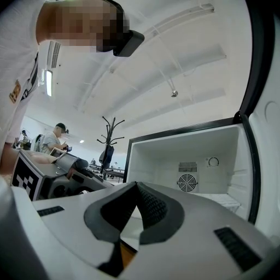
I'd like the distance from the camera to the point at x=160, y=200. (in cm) Estimated at 6.3 centimetres.
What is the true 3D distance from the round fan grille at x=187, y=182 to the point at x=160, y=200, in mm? The distance is about 394 millimetres.
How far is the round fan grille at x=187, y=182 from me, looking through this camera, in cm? 35.3 centimetres.
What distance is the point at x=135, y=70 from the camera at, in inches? It's about 87.1 inches away.
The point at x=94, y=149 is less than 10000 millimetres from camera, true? Yes.
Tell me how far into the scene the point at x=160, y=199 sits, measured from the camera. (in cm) Maybe 6.3 centimetres.
